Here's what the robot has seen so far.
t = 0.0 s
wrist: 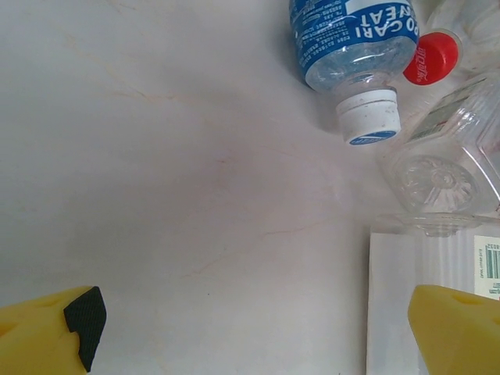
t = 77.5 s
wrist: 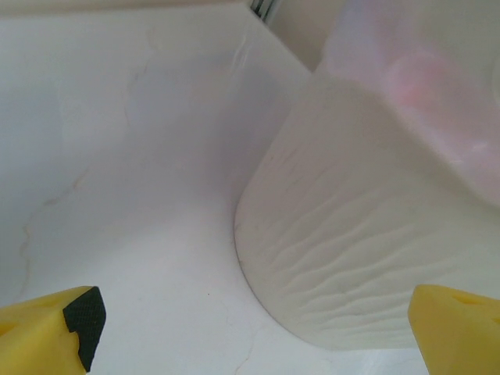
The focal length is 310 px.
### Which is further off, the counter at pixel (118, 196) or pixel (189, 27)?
Pixel (189, 27)

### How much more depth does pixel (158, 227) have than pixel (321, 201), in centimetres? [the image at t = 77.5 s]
Approx. 10.0 cm

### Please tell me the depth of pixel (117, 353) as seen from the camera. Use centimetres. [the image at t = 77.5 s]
Approx. 22.2 cm

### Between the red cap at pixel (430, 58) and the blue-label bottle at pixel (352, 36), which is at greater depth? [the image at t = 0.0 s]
The red cap

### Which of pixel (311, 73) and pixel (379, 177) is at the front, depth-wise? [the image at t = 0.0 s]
Pixel (311, 73)

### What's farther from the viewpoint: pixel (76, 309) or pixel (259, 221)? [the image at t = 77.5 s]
Pixel (259, 221)

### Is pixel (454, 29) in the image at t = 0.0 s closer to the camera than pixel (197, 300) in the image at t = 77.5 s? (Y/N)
Y

